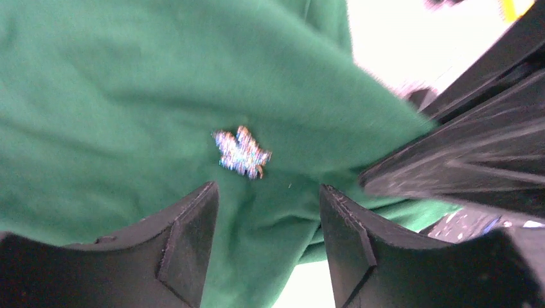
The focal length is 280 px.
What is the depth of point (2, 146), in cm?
16.6
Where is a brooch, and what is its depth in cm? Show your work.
Location: (241, 154)
Edges: (212, 137), (267, 161)
Span in the image = √((267 - 212)² + (161 - 137)²) = 60 px
True span ≈ 4.3 cm
Depth = focal length × true span / span in the image = 280 × 4.3 / 60 = 20.1 cm
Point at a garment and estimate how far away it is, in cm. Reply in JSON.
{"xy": [115, 83], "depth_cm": 18.1}
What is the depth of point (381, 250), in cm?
6.5
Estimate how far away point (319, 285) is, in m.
0.254
